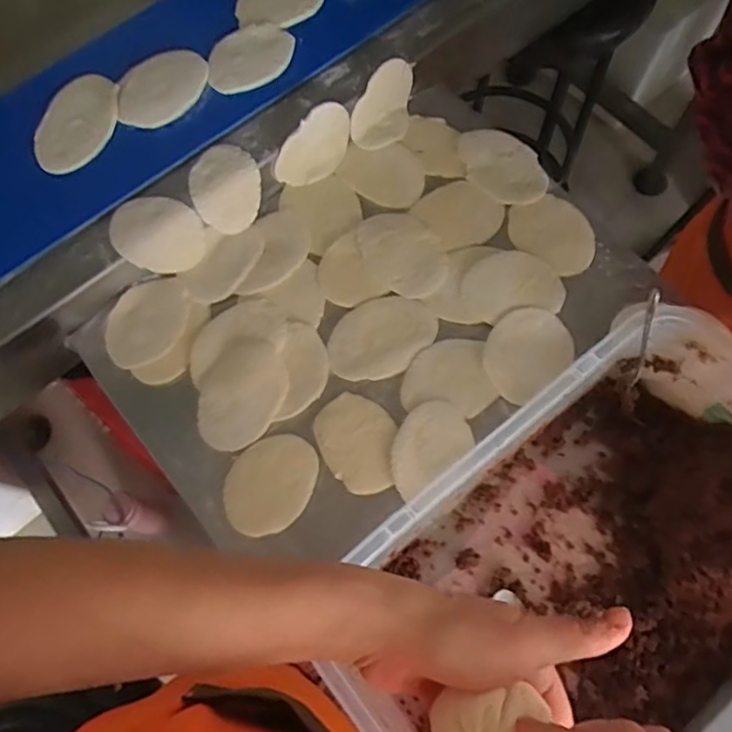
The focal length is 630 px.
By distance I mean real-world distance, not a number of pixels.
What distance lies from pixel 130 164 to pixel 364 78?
246mm

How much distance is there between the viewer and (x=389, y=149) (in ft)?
2.162

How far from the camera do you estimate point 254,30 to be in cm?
64.4

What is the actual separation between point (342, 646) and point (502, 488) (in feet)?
1.016

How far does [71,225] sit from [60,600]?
441 mm

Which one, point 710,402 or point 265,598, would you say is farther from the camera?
point 710,402

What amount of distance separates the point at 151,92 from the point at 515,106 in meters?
0.998

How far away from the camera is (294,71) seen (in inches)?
25.18

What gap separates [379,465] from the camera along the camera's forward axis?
564mm

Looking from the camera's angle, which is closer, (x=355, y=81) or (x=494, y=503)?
(x=494, y=503)

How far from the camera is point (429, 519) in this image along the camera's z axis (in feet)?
1.787

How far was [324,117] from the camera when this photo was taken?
61.6 centimetres

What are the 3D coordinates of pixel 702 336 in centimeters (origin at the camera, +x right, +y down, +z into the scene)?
(26.2, -2.3, 48.9)

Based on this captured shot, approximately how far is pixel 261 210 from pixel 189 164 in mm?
81

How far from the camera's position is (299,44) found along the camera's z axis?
0.644m

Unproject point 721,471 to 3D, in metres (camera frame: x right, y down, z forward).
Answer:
(0.276, 0.082, 0.489)

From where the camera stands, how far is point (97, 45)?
635 mm

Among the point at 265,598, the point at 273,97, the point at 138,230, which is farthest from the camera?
the point at 273,97

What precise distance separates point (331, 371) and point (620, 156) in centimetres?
115.2

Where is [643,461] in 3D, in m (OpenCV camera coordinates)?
(0.240, 0.083, 0.545)

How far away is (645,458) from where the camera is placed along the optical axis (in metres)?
0.544

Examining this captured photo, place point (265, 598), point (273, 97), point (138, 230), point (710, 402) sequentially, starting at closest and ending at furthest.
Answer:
1. point (265, 598)
2. point (710, 402)
3. point (138, 230)
4. point (273, 97)
